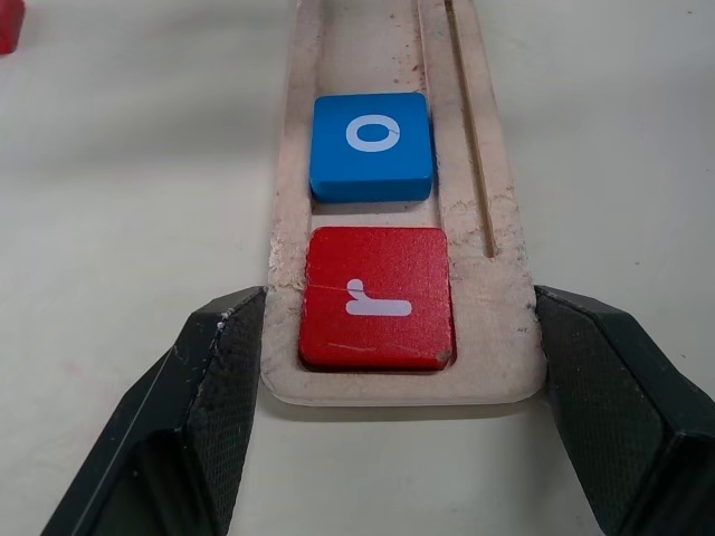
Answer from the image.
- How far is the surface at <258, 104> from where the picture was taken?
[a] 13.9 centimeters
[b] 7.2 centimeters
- [a]
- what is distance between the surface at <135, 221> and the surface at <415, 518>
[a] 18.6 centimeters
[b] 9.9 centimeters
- [b]
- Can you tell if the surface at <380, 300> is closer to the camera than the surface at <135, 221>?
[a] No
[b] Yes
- [b]
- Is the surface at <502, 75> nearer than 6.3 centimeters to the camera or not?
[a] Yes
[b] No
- [b]
